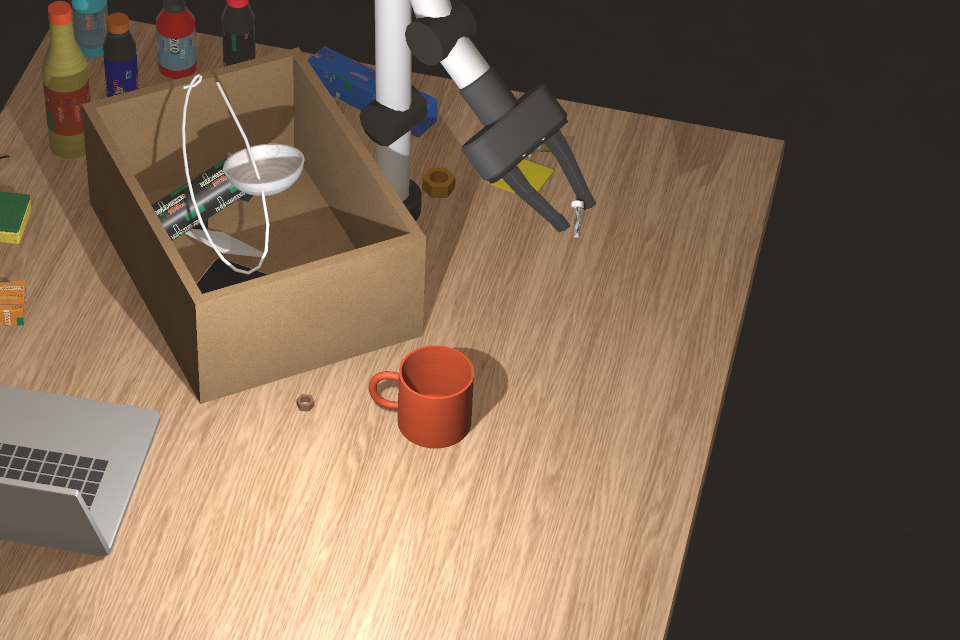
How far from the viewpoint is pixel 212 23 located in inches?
191.26

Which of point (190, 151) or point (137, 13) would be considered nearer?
point (190, 151)

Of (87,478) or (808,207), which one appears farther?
(808,207)

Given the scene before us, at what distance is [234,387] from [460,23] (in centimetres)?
52.4

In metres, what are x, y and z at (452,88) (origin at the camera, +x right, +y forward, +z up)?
(-0.038, 3.693, 0.324)

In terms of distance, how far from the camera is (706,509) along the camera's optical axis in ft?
13.30

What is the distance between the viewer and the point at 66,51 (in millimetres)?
3444

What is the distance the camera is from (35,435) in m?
3.17

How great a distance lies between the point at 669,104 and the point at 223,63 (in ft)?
4.15

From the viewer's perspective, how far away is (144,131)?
343.3cm

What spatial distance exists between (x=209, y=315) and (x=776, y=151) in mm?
902

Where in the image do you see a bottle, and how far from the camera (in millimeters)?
[64, 85], 3466 millimeters

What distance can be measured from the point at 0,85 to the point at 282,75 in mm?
1371

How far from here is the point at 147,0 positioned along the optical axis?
4.90m

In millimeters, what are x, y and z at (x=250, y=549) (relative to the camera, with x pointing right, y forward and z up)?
(-267, 3077, -267)

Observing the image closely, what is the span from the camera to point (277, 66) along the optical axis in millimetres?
3461

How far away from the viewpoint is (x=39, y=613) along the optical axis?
299.6 cm
